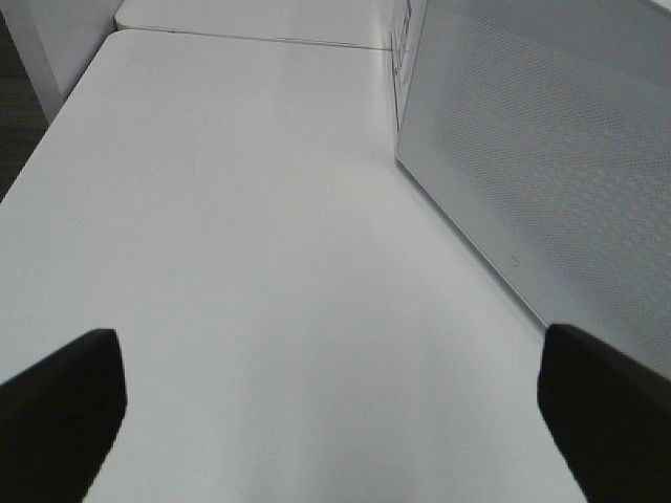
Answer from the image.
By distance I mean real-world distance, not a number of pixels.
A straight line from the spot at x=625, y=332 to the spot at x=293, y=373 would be 8.0 inches long.
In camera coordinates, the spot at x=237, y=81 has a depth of 21.9 inches.
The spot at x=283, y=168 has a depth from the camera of 18.5 inches.
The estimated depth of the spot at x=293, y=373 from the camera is 13.3 inches.
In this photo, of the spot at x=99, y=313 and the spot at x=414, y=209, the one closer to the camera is the spot at x=99, y=313.
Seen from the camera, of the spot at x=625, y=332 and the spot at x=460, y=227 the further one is the spot at x=460, y=227.
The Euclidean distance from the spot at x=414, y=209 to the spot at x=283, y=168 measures 4.9 inches.
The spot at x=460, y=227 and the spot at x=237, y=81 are 11.4 inches apart.
